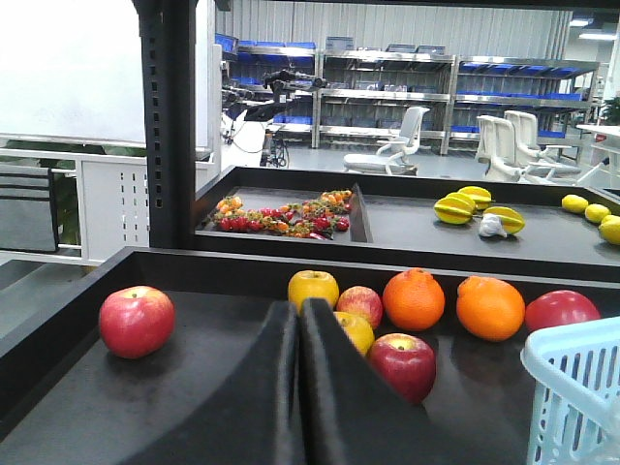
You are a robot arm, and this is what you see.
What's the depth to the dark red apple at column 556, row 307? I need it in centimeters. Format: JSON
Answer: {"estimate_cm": 67.3}
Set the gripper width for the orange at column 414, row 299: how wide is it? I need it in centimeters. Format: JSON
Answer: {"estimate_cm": 9.1}
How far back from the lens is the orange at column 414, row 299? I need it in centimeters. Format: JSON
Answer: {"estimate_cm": 71.6}
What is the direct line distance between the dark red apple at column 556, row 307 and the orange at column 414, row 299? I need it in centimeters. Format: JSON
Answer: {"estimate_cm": 19.2}
